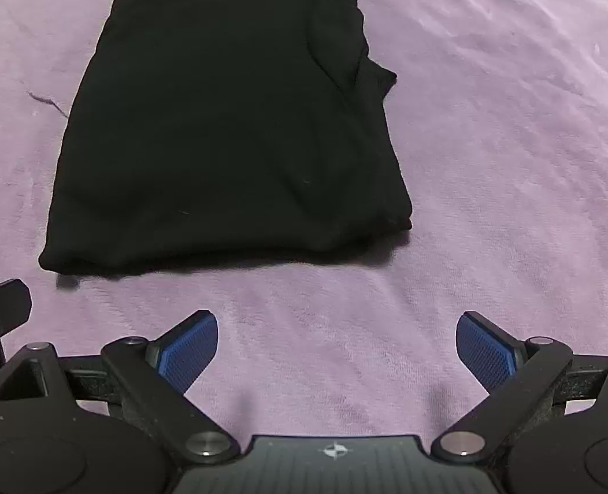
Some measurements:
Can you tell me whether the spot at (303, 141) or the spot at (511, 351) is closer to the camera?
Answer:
the spot at (511, 351)
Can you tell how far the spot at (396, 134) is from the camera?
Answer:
26.9 centimetres
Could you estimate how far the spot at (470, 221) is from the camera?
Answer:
23.9 centimetres
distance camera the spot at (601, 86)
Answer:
27.0 centimetres
